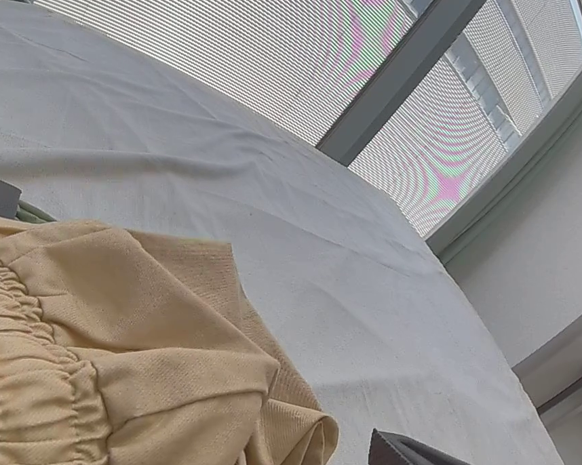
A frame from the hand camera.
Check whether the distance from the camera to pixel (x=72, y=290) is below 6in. yep
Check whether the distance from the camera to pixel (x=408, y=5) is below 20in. nope
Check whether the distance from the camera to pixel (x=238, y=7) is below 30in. nope
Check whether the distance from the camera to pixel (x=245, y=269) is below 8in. nope
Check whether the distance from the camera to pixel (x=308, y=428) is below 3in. nope
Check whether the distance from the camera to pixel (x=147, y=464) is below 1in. nope
